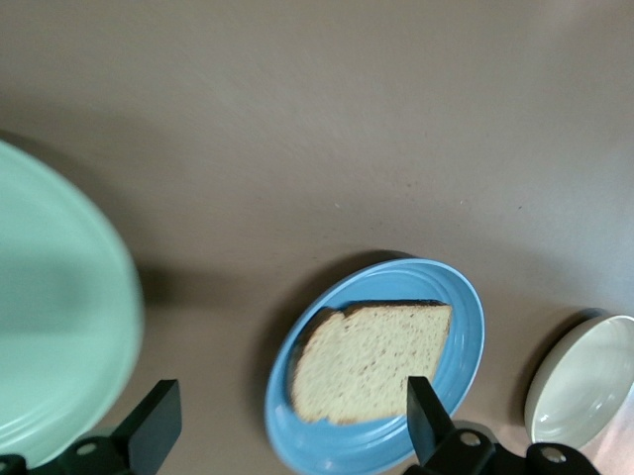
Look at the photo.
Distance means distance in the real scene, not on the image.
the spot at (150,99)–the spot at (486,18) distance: 0.240 meters
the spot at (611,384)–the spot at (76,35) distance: 0.670 meters
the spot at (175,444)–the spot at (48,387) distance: 0.099 meters
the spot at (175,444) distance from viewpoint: 0.275 meters
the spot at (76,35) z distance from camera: 0.184 meters
